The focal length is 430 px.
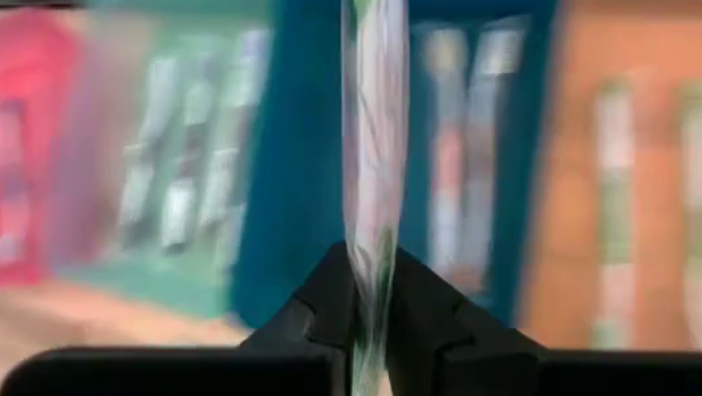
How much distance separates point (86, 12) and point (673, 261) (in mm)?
546

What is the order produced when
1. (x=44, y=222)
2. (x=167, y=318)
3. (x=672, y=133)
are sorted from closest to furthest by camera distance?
(x=672, y=133)
(x=167, y=318)
(x=44, y=222)

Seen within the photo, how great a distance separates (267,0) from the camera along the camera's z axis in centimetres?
34.6

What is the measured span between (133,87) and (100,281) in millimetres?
192

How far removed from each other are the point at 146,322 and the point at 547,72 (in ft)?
1.280

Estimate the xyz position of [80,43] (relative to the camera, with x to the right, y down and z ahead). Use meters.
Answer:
(-0.285, -0.162, 0.429)

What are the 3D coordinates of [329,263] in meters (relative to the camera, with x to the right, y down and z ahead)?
(-0.005, 0.014, 0.091)

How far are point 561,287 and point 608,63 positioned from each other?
0.153 meters

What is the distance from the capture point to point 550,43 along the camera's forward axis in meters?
0.277

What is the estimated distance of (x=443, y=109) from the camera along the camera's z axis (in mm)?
320

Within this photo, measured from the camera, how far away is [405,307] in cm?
7.6

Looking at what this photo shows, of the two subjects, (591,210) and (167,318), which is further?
(167,318)

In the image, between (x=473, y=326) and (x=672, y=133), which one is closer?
(x=473, y=326)

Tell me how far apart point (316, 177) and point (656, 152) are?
0.232 m

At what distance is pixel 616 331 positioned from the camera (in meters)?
0.283

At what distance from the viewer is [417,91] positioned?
0.327 metres

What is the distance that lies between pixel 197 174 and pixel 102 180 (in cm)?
9.9

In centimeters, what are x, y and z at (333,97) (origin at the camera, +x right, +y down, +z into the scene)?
(-1.5, -8.2, 35.2)

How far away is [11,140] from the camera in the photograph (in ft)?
1.494

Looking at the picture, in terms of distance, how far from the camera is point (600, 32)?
29.8cm

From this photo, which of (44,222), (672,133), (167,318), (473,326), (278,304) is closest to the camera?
(473,326)

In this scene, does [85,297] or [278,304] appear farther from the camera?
[85,297]

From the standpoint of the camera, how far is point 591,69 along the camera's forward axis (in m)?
0.299
